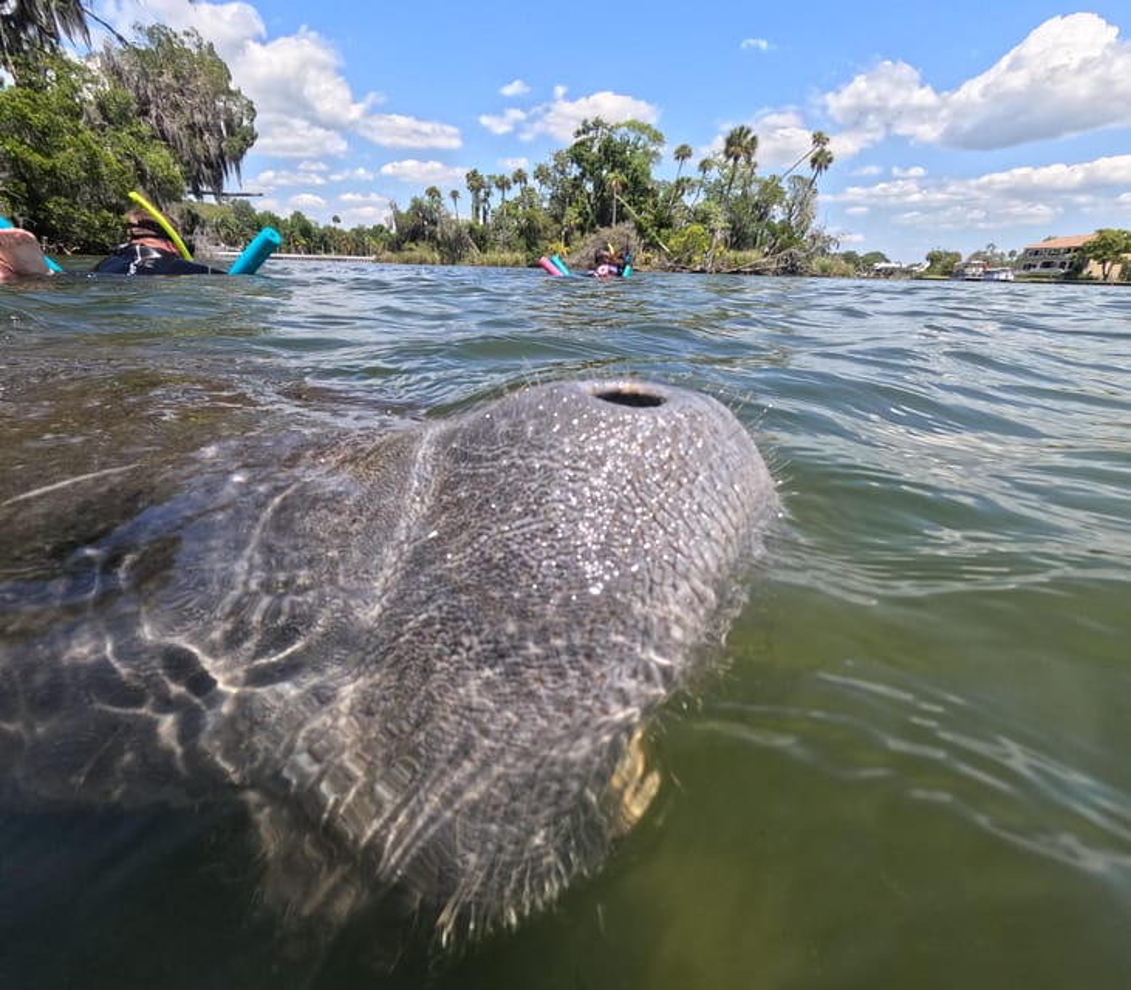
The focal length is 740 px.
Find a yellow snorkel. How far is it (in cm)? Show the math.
Location: (161, 223)
Opposite edges: (135, 192), (191, 260)
Size in pixels = √((191 - 135)² + (260 - 192)²) = 88 px
Actual size ≈ 38.0 cm
Distance from the camera = focal length × actual size / size in pixels = 740 × 38.0 / 88 = 319.5 cm
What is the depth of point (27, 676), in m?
1.378
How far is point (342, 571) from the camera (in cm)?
139.6
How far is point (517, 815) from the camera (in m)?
1.335
